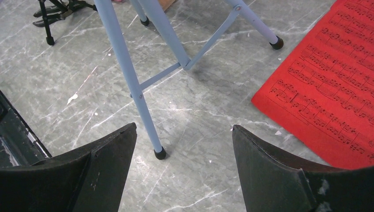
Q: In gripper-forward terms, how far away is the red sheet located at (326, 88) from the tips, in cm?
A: 14.3 cm.
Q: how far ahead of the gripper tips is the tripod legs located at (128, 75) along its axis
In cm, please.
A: 7.8 cm.
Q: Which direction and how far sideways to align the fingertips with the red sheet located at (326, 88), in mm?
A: 231 mm to the right.
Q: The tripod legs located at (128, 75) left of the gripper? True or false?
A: True.
